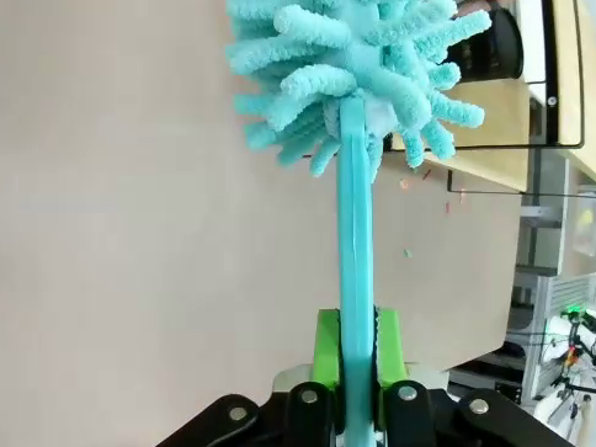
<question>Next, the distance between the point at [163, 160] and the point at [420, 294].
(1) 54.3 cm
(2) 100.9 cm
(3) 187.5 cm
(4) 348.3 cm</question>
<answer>1</answer>
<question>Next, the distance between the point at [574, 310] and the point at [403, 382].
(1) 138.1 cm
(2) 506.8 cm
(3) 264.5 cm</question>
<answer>3</answer>
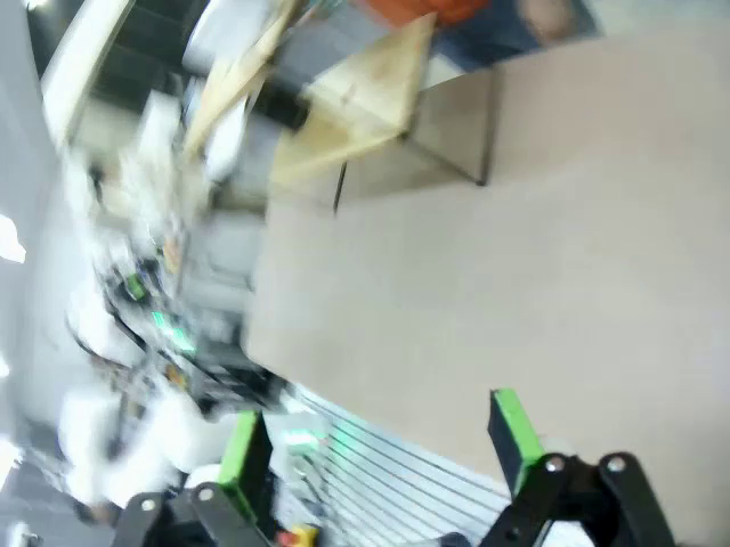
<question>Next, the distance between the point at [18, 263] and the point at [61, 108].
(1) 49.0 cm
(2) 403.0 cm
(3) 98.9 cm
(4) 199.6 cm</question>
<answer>4</answer>
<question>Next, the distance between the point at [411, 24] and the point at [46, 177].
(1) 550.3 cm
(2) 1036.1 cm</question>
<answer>1</answer>
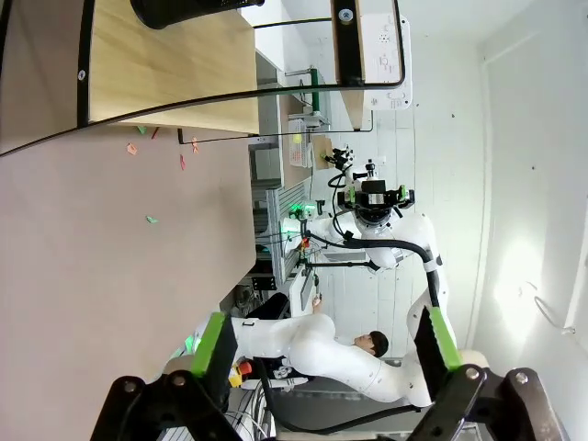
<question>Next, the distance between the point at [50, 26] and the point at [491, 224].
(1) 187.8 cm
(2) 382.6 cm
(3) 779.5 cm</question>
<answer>2</answer>
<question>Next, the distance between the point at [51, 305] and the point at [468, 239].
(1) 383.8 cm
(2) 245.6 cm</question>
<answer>1</answer>
